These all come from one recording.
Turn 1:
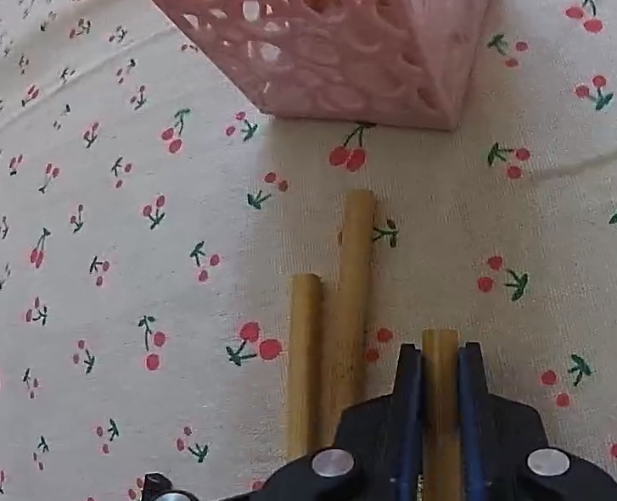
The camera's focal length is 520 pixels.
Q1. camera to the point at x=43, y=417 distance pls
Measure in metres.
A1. 0.188

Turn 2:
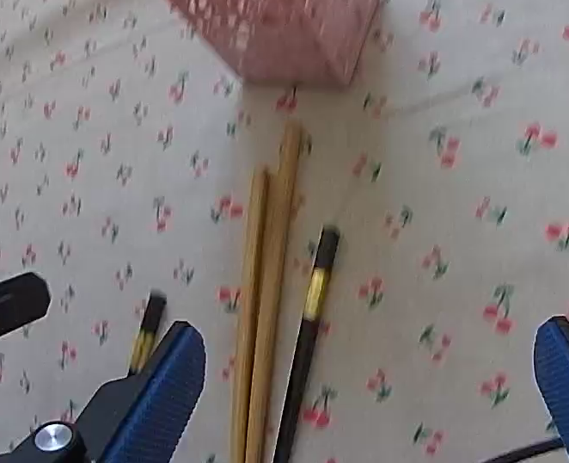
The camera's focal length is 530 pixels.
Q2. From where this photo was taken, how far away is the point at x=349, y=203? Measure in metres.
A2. 0.240

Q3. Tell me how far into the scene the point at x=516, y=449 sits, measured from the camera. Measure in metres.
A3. 0.181

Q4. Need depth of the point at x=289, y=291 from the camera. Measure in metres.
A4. 0.240

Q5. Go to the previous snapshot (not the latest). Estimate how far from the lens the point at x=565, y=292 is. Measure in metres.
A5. 0.118

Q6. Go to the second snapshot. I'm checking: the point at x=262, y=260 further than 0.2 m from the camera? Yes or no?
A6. yes

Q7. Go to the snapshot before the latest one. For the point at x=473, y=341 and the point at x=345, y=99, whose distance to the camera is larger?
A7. point at x=345, y=99

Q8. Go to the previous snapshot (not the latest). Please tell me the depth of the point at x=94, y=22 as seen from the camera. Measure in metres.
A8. 0.251

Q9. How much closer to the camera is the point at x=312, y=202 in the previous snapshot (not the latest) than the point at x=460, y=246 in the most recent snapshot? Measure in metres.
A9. 0.057

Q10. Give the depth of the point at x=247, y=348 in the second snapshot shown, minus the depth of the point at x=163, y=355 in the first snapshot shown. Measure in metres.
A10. 0.067

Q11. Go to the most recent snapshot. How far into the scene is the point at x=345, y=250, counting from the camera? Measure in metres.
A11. 0.234

